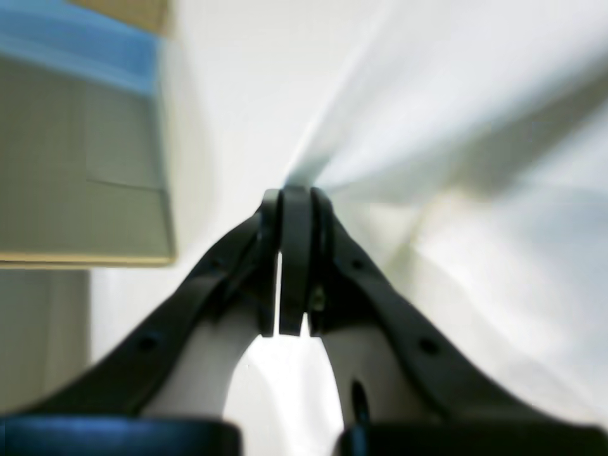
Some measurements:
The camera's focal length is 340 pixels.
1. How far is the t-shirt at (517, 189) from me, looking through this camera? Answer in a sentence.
Looking through the camera, the t-shirt at (517, 189) is about 13.4 centimeters away.
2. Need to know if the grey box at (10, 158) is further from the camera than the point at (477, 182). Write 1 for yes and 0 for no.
1
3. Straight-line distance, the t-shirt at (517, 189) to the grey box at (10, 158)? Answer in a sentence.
The t-shirt at (517, 189) and the grey box at (10, 158) sit about 43.9 centimeters from each other.
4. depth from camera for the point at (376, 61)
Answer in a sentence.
The camera is separated from the point at (376, 61) by 17.9 centimeters.
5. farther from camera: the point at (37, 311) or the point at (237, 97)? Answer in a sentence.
When the point at (37, 311) and the point at (237, 97) are compared by camera distance, the farther is the point at (37, 311).
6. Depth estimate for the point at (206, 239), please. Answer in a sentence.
The camera is separated from the point at (206, 239) by 33.3 centimeters.
